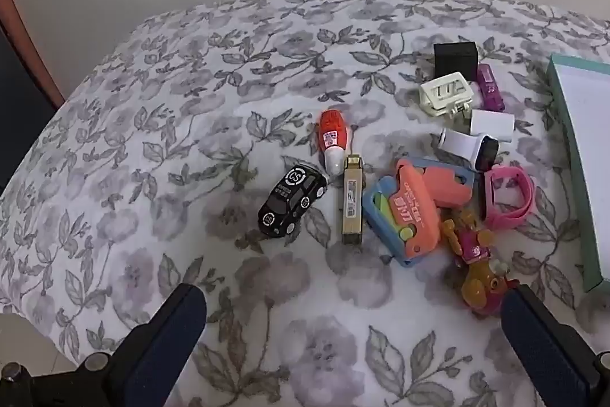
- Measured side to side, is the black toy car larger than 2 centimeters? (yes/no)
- yes
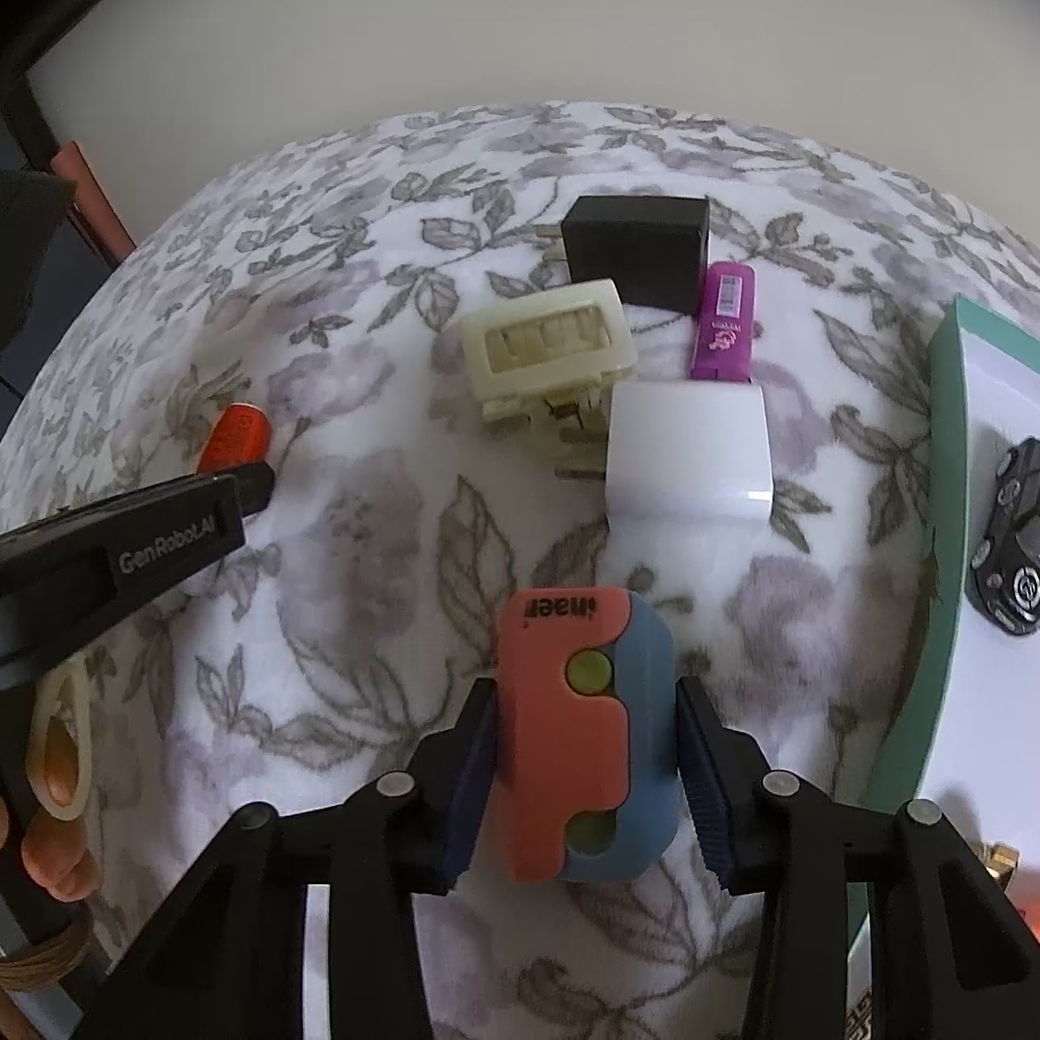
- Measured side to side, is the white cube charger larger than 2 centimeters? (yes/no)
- yes
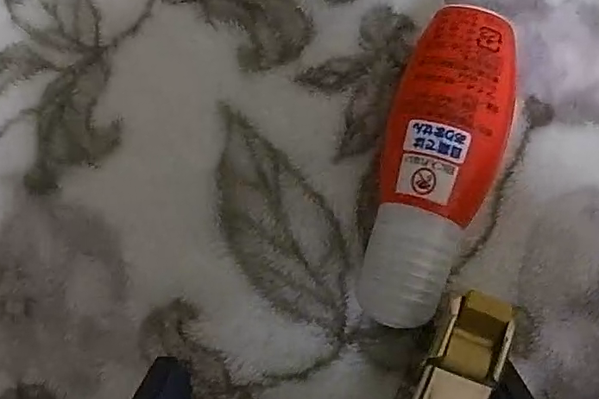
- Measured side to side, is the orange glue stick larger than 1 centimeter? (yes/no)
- yes
